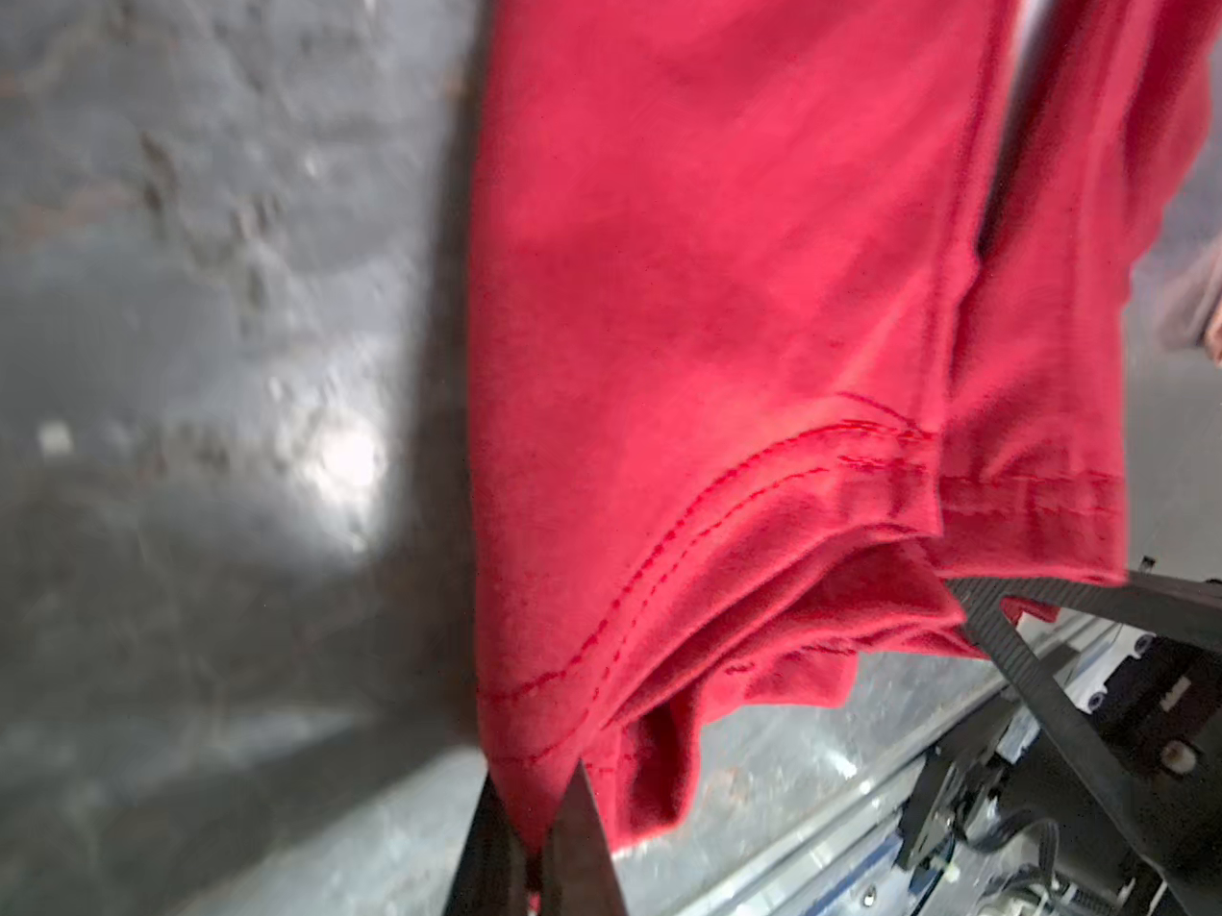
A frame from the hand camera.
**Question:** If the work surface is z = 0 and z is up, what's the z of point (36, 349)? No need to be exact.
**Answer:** Its height is 0.00 m.

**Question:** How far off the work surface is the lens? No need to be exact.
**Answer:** The camera is at 0.07 m.

